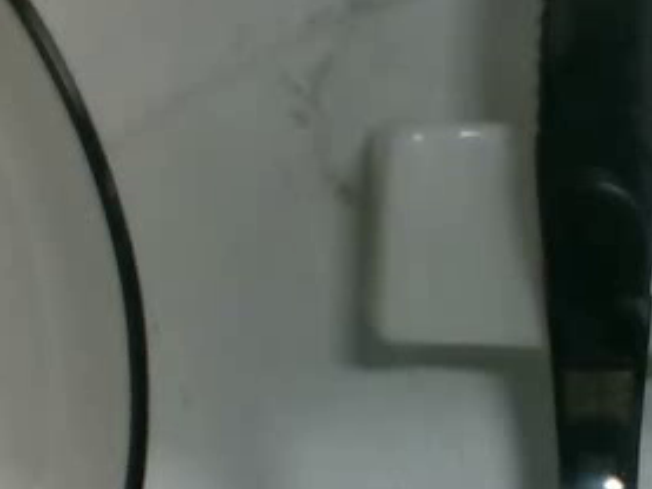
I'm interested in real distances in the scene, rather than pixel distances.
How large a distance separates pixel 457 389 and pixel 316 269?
2.8cm

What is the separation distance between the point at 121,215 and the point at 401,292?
0.041 meters

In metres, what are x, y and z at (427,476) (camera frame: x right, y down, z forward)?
(0.015, 0.036, 0.216)

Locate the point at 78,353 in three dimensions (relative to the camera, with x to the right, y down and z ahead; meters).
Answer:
(-0.036, 0.016, 0.212)

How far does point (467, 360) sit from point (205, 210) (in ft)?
0.149

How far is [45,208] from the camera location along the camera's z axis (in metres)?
0.210

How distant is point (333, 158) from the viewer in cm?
21.2

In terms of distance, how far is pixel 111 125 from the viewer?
21.3 centimetres

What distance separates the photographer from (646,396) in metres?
0.213

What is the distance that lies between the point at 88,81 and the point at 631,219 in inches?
3.23

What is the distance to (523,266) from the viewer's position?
7.94 inches

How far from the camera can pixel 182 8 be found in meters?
0.211

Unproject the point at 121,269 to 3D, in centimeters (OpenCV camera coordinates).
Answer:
(-2.8, 0.4, 20.1)

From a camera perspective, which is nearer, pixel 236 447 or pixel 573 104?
pixel 573 104

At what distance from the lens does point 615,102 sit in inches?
7.13

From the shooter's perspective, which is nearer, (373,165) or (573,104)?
(573,104)

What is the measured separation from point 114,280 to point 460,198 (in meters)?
0.051

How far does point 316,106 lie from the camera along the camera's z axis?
212 millimetres

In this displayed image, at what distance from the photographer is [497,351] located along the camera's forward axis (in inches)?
8.41

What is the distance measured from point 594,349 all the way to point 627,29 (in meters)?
0.046

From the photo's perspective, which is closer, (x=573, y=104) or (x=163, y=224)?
(x=573, y=104)
